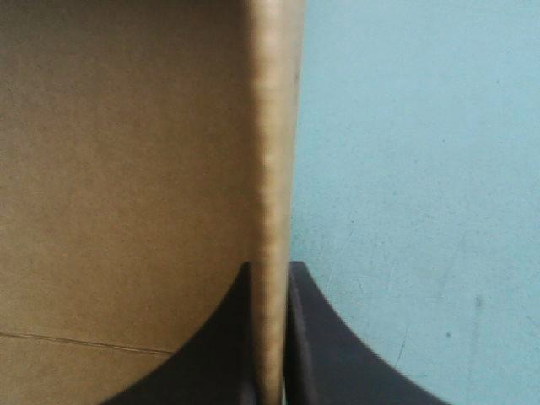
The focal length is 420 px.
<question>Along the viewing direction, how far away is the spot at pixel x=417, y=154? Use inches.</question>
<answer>16 inches from the camera.</answer>
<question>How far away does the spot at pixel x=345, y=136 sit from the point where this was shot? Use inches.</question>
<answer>16 inches from the camera.</answer>
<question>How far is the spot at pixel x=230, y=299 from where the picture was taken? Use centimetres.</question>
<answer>Around 10 centimetres.</answer>
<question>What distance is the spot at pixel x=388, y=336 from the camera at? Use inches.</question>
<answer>Depth: 13 inches.</answer>
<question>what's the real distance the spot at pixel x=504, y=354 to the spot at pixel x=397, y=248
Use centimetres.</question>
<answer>11 centimetres</answer>
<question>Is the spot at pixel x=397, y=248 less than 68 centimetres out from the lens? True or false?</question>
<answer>true</answer>
